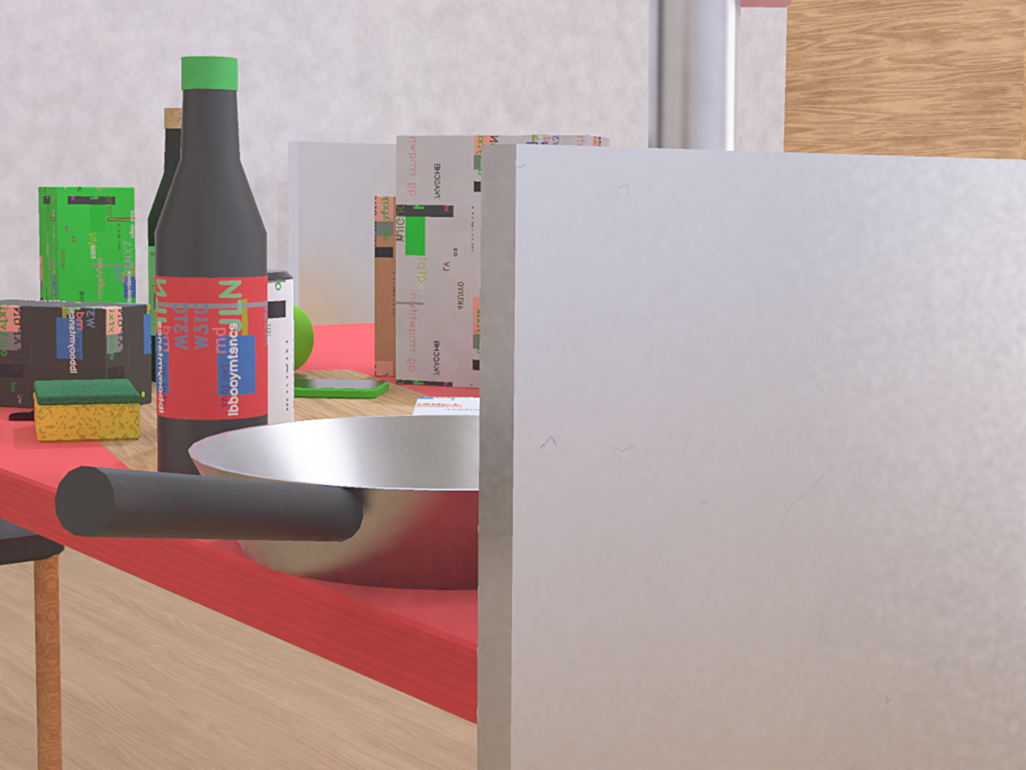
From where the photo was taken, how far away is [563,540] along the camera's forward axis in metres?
0.597

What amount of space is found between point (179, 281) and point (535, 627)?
401 millimetres

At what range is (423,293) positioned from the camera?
1471mm

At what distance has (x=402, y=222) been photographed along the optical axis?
1472mm

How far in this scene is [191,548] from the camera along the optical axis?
810 mm

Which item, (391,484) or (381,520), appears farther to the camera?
(391,484)

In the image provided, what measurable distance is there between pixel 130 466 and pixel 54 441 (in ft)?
0.386

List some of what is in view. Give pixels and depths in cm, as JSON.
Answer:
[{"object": "box", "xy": [72, 346], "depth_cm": 128.1}, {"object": "bottle", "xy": [209, 277], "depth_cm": 92.1}]

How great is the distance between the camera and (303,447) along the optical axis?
34.59 inches

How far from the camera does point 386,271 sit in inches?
60.82

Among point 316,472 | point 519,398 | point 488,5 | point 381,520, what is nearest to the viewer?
point 519,398

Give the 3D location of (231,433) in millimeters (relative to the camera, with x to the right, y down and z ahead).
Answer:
(-135, 23, 843)

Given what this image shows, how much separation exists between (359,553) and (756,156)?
225mm

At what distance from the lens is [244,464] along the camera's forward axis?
83.9 cm

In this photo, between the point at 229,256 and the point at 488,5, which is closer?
the point at 229,256

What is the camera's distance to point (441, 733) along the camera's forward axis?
9.161 feet

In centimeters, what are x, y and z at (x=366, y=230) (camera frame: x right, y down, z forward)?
(-38.0, -39.9, 453.5)

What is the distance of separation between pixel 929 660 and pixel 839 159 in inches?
8.29
